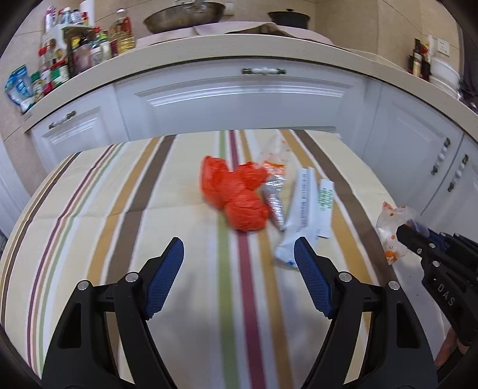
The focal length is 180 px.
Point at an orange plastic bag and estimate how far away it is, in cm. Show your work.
Location: (246, 214)
Opposite edges: (231, 226), (261, 202)
Span in pixels = √((261 − 231)² + (226 − 202)²) = 38 px
True span ≈ 3.9 cm
Depth = focal length × true span / span in pixels = 180 × 3.9 / 38 = 18.5 cm
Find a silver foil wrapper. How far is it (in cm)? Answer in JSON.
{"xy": [271, 188], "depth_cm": 21.4}
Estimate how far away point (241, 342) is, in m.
0.114
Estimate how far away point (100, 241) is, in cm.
18.3
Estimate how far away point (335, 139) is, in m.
0.362
